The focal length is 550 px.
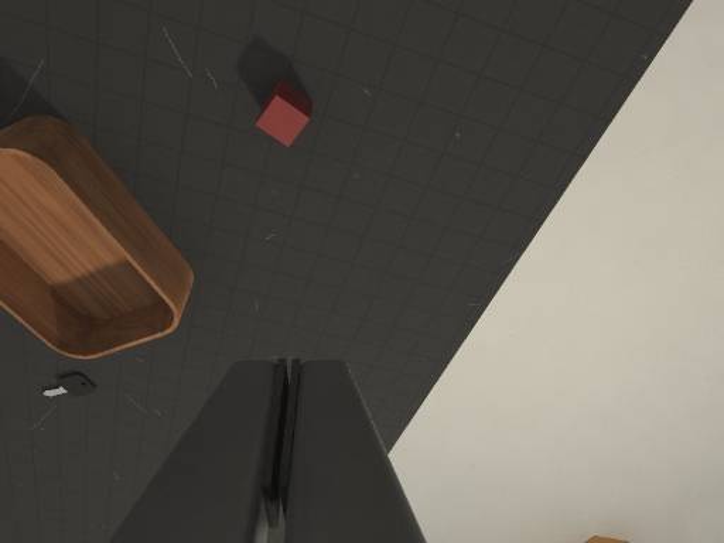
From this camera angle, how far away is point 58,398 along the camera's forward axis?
18.31 inches

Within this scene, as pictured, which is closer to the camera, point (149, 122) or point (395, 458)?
point (149, 122)

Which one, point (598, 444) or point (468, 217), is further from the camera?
point (598, 444)

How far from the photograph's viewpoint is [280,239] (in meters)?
0.357

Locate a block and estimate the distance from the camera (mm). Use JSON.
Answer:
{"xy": [284, 113], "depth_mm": 280}

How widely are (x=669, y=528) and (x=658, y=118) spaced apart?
6.411ft

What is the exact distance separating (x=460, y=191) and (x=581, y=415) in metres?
1.700

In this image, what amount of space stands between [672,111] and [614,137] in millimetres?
118

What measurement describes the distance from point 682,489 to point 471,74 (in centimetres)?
237.1

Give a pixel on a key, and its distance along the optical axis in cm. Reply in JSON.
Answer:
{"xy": [72, 385], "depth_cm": 44.9}

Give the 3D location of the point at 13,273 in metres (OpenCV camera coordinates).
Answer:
(-0.225, 0.001, 0.354)

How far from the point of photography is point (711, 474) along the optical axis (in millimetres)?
2042

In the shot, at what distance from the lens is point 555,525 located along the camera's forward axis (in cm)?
230.6

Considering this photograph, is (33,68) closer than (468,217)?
Yes

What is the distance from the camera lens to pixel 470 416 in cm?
181.5

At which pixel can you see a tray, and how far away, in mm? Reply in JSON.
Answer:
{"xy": [72, 255], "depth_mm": 362}

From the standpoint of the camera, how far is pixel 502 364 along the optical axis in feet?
5.399

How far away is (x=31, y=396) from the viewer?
18.27 inches

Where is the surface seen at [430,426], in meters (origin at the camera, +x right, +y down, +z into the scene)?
(0.232, 0.523, 1.852)

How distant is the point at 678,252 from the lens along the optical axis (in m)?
1.370
